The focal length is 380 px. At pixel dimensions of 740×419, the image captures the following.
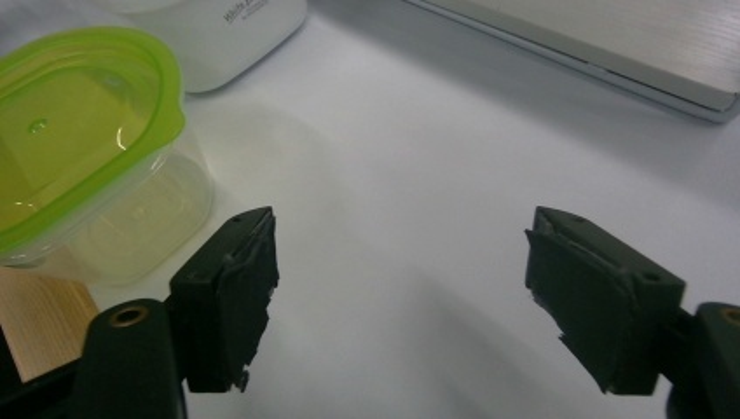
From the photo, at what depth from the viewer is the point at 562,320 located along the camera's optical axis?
0.085m

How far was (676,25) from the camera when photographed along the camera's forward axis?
18.7 cm

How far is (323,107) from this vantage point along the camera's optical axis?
209 millimetres

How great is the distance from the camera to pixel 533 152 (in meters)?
0.175

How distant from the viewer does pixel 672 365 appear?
0.065 meters

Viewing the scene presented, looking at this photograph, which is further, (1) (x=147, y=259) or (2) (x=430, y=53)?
(2) (x=430, y=53)

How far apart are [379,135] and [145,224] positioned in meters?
0.122

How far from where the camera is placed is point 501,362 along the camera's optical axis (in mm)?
130

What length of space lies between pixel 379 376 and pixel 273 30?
19.9cm

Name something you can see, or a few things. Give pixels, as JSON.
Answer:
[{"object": "green-lidded container", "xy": [82, 138]}]

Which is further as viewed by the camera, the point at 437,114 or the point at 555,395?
the point at 437,114

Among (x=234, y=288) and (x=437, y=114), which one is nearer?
(x=234, y=288)

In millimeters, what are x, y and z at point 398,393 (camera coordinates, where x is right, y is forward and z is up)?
(10, 129, -63)

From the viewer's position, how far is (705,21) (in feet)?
0.610

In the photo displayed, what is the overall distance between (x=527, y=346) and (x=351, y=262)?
72 millimetres

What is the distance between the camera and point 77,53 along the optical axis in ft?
0.512

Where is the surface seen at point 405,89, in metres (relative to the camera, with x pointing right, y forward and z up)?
(0.020, 0.208, 0.065)

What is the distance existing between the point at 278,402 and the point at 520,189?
0.421ft
